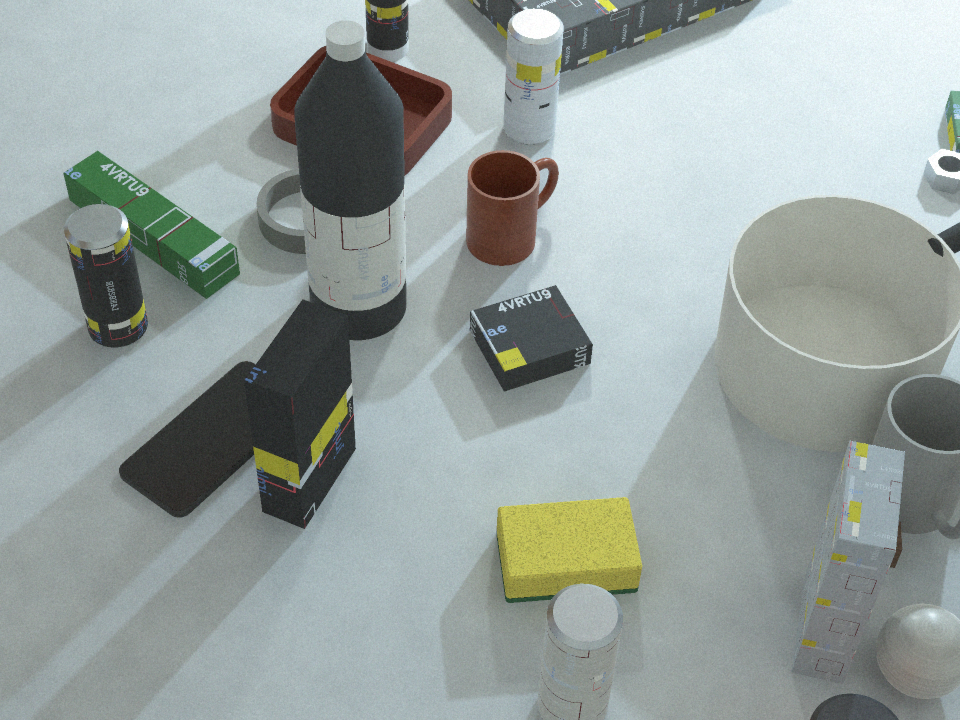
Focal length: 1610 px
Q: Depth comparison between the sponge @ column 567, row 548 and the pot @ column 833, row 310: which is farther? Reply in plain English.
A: The pot.
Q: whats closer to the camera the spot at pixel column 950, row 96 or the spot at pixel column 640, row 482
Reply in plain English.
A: The nearer one is the spot at pixel column 640, row 482.
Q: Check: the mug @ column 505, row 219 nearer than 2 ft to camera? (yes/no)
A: No
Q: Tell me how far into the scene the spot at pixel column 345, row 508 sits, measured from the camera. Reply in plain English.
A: Depth: 4.4 ft.
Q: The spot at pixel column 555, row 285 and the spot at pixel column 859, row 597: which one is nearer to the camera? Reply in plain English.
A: It looks like the spot at pixel column 859, row 597 is nearer.
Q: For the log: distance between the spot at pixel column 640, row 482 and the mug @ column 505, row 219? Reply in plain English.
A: Around 0.9 ft, point to point.
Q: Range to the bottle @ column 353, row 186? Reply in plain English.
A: About 4.3 ft from the camera.
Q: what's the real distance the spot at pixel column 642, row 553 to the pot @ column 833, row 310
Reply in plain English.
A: Close to 1.1 ft.
